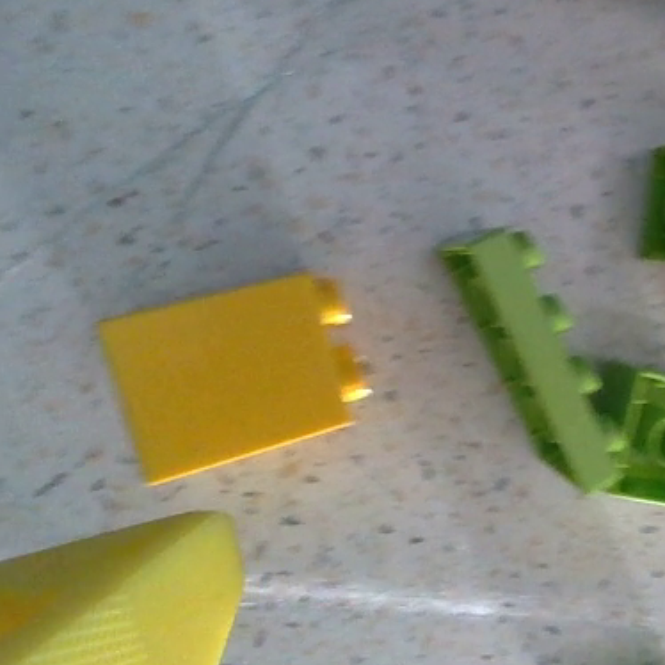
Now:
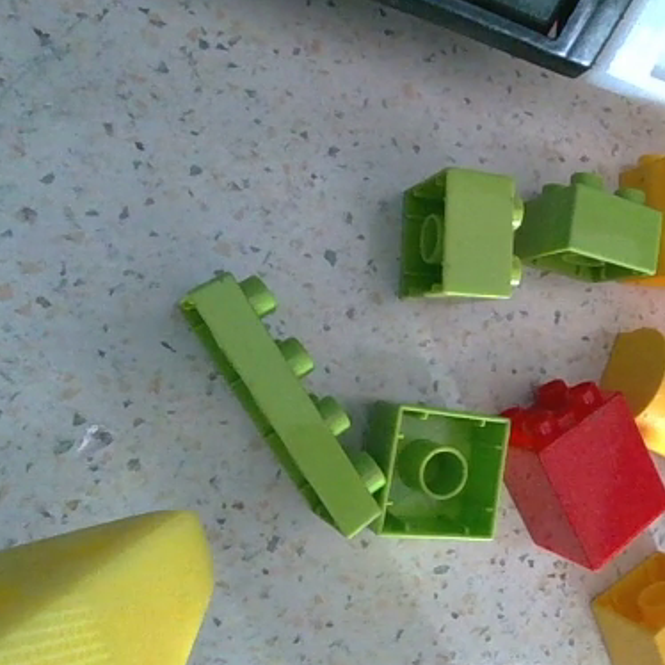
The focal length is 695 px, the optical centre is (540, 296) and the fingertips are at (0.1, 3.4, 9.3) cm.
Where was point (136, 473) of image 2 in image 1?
[391, 405]
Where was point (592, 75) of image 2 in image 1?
out of view
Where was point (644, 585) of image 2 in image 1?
out of view
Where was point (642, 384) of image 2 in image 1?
out of view
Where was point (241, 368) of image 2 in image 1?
[510, 323]
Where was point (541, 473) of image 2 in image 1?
out of view
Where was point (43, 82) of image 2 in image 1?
[337, 25]
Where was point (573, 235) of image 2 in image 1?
out of view
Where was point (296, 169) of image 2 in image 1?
[552, 121]
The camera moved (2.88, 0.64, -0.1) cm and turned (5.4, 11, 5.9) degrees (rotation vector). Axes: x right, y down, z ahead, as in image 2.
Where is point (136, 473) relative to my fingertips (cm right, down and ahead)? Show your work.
In image 1: (391, 405)
Lens distortion: small
With the camera's turn undone = (391, 405) rotated by (-5.4, -11, -5.9) degrees = (256, 506)
Shift in x = 256 - 136 = 120 px
Pixels from centre = 256 - 540 = -284 px
Depth = (focal length * move right - pixels from centre * move ahead) / shift = (695 * 2.88 - (-284) * (-0.1)) / 120 = (2001.6 - 28.4) / 120 = 1973.2 / 120 = 16.4 cm
Right of the camera: about -9.7 cm
Down from the camera: about 4.3 cm
From the fingertips = (right, down, depth) - fingertips = (-9.7, 4.3, 16.4) - (0.1, 3.4, 9.3) = (-9.8, 0.9, 7.1) cm
Between the fingers? no
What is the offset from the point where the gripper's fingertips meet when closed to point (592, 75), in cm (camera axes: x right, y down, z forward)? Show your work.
In image 1: out of view, so can't triangulate
Estimated depth: about 19.8 cm
Right of the camera = (x - centre x) * depth / focal length = (592 - 540) * 19.8 / 695 = 1.5 cm
Down from the camera = (y - centre y) * depth / focal length = (75 - 296) * 19.8 / 695 = -6.3 cm
From the fingertips = (right, down, depth) - fingertips = (1.5, -6.3, 19.8) - (0.1, 3.4, 9.3) = (1.4, -9.7, 10.5) cm
Between the fingers? no
